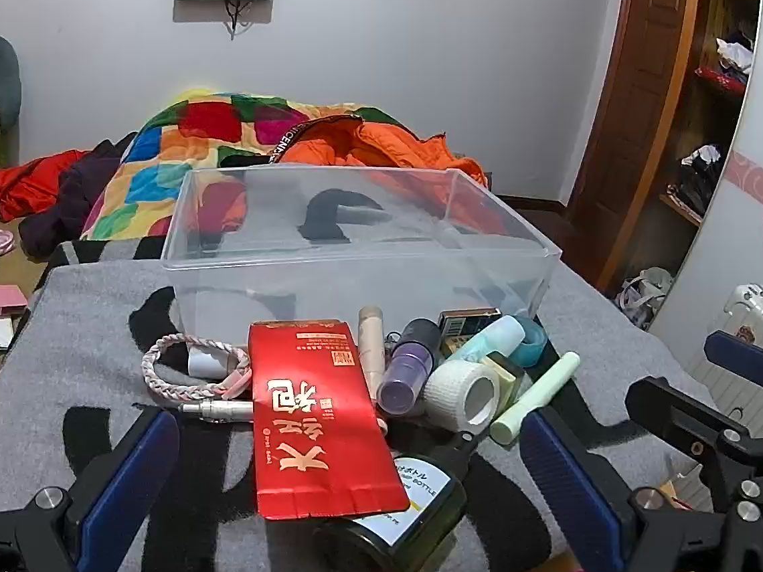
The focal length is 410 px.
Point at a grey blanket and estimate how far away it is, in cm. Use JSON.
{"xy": [15, 431], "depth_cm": 17.0}
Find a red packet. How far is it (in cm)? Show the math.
Pixel: (316, 417)
Edge pixels: (252, 422), (375, 414)
Apparent size = √((375 − 252)² + (422 − 414)²) = 123 px
Real size ≈ 5.4 cm
Distance = focal length × real size ÷ apparent size = 410 × 5.4 ÷ 123 = 18.0 cm
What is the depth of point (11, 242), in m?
0.76
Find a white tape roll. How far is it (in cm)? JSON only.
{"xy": [464, 391], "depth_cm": 19.6}
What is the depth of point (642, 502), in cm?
5.9
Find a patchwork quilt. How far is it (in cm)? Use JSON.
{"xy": [216, 130], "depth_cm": 84.0}
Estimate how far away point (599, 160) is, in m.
2.01
